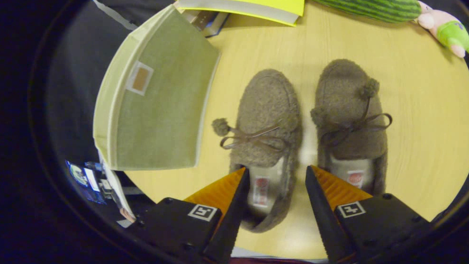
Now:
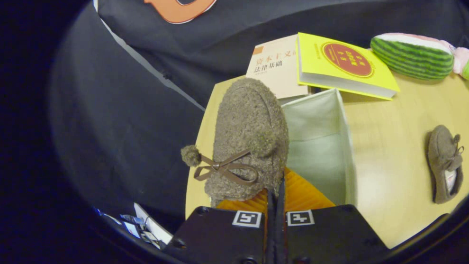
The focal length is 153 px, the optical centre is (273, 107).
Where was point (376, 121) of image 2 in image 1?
[259, 45]
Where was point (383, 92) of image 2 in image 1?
[274, 14]
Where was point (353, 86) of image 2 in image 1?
[224, 6]
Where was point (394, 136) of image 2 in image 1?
[274, 63]
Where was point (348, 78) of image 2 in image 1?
out of view
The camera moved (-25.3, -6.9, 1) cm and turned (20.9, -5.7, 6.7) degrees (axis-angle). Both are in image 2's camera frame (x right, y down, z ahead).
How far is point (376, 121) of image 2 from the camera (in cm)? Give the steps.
Same point in image 1: (259, 45)
Lens distortion: too large to triangulate
Depth ~ 30.5 cm
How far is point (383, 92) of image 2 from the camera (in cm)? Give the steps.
Same point in image 1: (274, 14)
Lens distortion: too large to triangulate
Depth ~ 29.7 cm
